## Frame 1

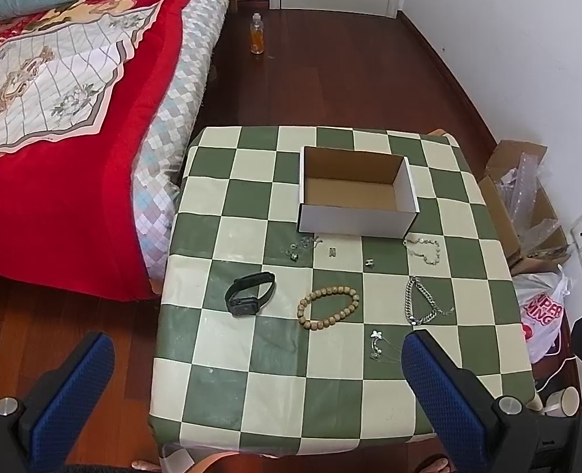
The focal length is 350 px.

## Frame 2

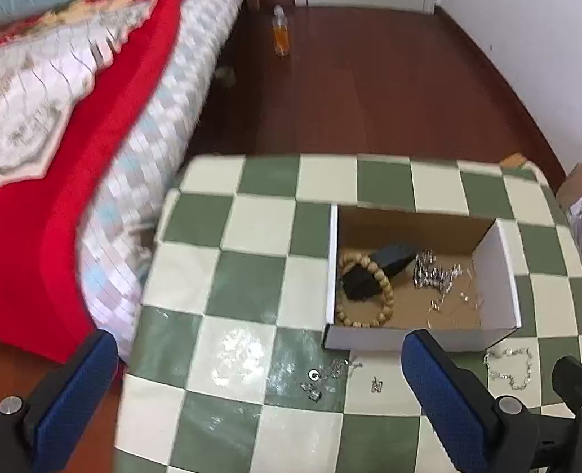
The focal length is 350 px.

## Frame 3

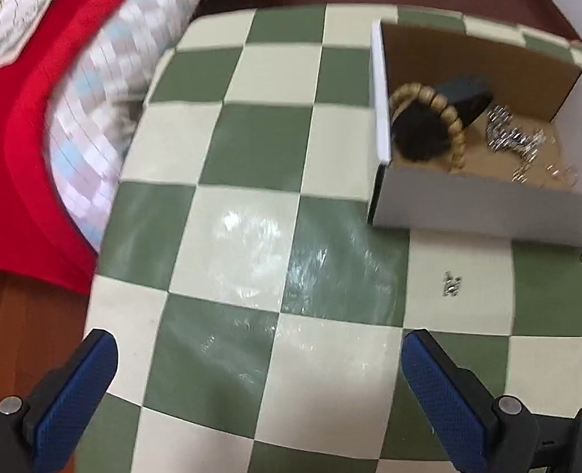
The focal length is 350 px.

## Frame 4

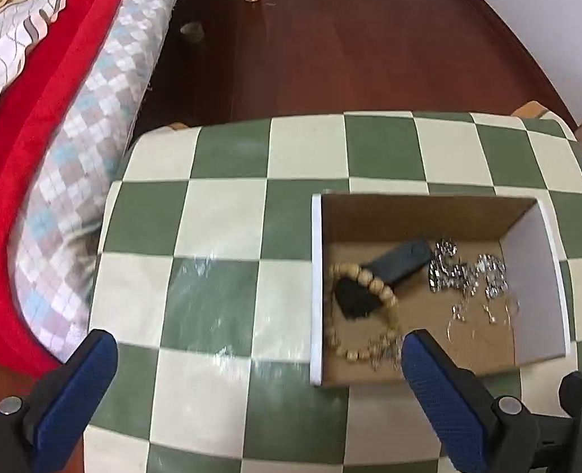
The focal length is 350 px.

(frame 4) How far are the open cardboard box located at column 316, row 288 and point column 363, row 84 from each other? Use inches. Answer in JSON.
{"answer_in": 36.9}
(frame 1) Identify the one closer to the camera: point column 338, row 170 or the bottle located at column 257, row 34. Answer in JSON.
{"answer": "point column 338, row 170"}
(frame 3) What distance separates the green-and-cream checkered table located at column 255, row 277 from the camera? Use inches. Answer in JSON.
{"answer_in": 8.5}
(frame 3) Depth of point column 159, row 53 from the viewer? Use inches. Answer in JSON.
{"answer_in": 13.8}
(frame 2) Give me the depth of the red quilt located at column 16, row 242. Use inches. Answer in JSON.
{"answer_in": 13.1}
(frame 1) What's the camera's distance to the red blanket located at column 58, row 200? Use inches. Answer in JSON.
{"answer_in": 20.4}
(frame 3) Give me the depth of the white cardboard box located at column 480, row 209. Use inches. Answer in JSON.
{"answer_in": 6.9}
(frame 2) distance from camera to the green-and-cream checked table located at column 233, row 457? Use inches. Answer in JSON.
{"answer_in": 10.4}
